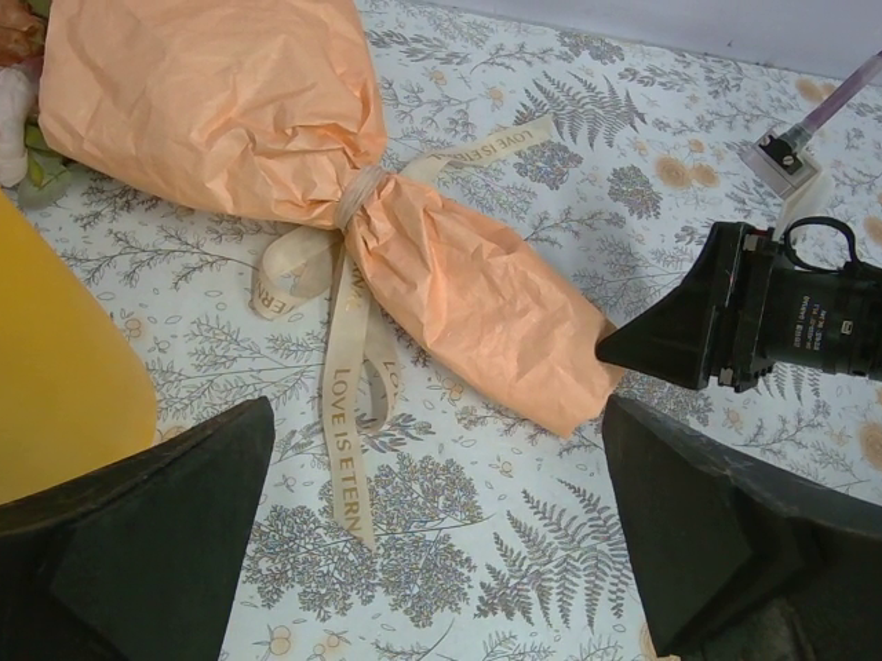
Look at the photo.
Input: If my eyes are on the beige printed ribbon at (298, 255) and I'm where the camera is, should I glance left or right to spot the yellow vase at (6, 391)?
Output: left
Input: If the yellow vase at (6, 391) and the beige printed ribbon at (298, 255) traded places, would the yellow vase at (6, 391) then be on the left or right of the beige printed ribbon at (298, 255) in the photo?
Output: right
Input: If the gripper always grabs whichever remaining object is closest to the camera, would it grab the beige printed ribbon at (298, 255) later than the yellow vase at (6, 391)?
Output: yes
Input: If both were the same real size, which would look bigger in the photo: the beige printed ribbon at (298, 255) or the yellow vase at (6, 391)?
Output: the yellow vase
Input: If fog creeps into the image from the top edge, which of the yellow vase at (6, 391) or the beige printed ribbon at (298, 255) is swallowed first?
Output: the beige printed ribbon
